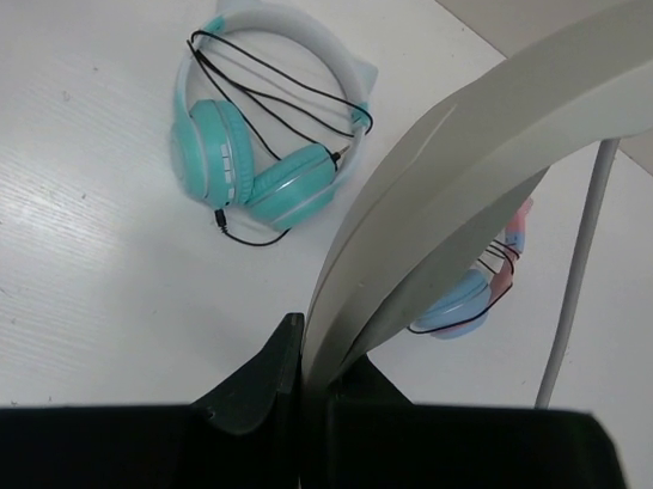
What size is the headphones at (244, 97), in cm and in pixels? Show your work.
Actual span: about 17.3 cm
Edge pixels: (191, 41), (334, 192)
Span in pixels = sqrt((334 - 191)^2 + (192 - 41)^2) = 208 px
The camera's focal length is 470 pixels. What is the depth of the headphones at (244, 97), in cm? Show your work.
Distance from the camera = focal length * actual span / span in pixels = 470 * 17.3 / 208 = 39.1 cm
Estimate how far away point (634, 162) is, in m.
0.667
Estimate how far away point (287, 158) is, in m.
0.393
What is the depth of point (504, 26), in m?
0.516
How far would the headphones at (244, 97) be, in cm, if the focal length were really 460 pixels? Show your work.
Distance from the camera = focal length * actual span / span in pixels = 460 * 17.3 / 208 = 38.3 cm
